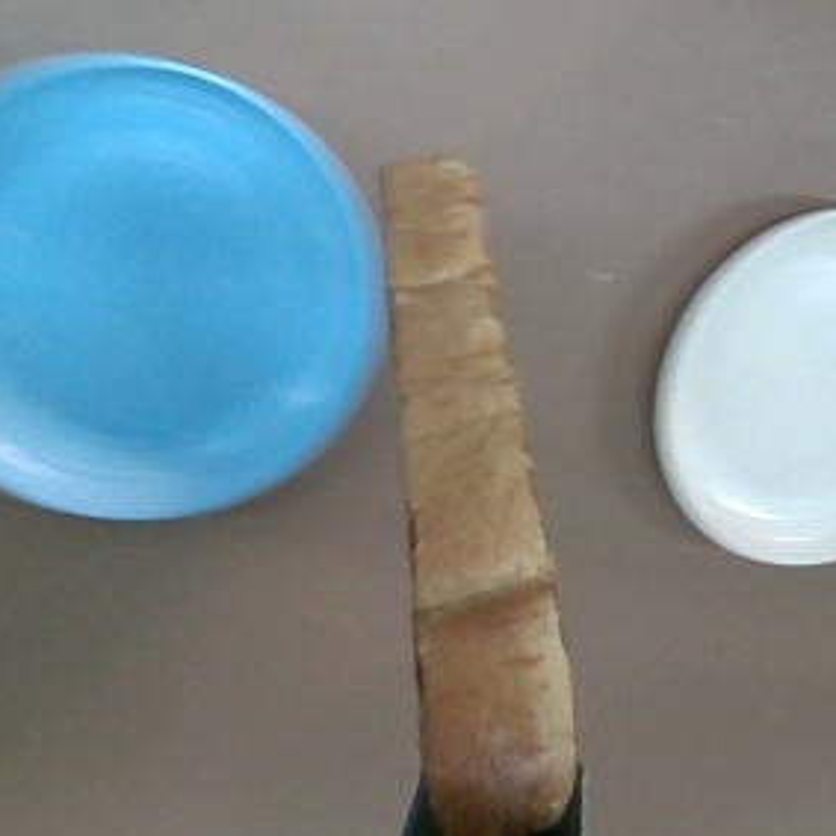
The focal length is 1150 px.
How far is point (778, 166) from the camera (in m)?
0.580
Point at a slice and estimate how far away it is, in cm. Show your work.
Position in the image: (477, 500)
Edge pixels: (409, 508), (536, 499)
Apparent span = √((536 - 409)² + (508 - 499)²) = 127 px
Actual span ≈ 1.6 cm
Depth = focal length · actual span / apparent span = 1150 · 1.6 / 127 = 14.5 cm
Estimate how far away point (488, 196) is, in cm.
53.7
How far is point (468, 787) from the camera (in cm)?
12.6
